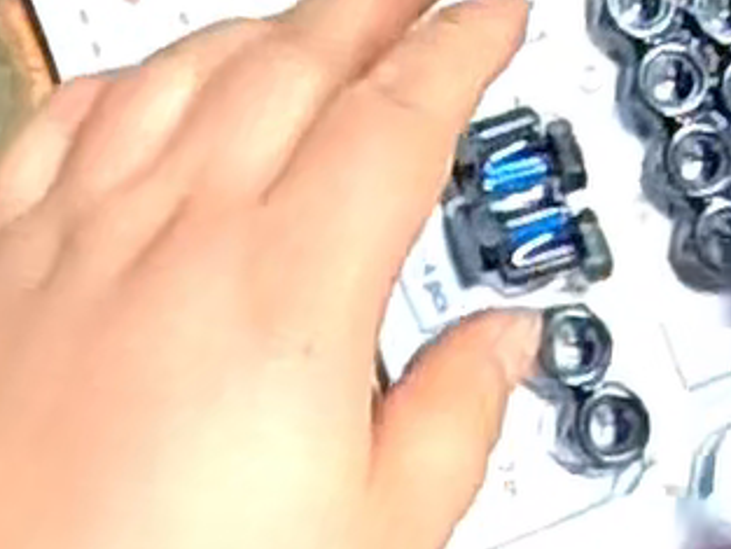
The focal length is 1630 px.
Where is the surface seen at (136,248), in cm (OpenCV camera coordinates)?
(-3.6, -0.4, 25.4)

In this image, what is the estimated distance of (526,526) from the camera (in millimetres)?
315

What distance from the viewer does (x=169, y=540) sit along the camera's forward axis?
0.23 meters

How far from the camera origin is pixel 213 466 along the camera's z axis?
235 millimetres

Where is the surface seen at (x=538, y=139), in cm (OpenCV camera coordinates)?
(3.3, -2.6, 31.4)

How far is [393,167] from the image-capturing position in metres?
0.26

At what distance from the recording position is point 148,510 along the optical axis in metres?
0.23

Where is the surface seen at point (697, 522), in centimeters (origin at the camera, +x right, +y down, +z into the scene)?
(6.5, 4.8, 31.8)

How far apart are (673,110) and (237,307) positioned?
4.65 inches

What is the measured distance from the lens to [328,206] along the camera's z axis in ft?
0.82

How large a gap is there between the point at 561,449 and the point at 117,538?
0.372ft

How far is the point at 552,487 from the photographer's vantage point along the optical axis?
0.32 m

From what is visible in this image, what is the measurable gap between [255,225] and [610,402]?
0.320 feet

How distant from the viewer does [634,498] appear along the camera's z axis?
31.8 cm

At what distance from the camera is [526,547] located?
0.32 meters

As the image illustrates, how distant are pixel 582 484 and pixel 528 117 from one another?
0.237 feet
